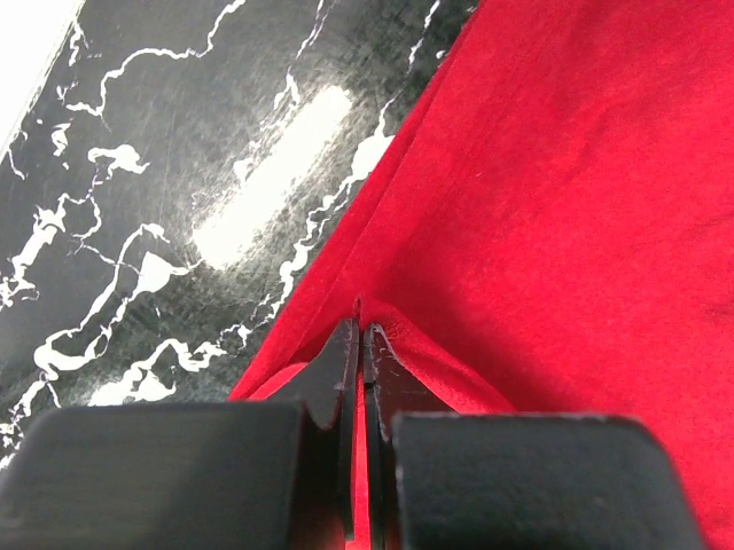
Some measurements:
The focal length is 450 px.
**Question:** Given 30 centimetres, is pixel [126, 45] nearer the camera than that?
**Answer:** Yes.

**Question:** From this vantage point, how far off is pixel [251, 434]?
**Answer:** It's about 3.9 centimetres away.

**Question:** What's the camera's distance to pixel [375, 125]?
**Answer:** Maybe 16.2 centimetres.

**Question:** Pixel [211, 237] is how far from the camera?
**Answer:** I'd estimate 18.3 centimetres.

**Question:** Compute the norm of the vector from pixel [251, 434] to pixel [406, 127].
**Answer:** It comes to 14.2 centimetres.

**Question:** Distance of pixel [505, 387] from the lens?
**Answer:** Roughly 18.8 centimetres from the viewpoint.

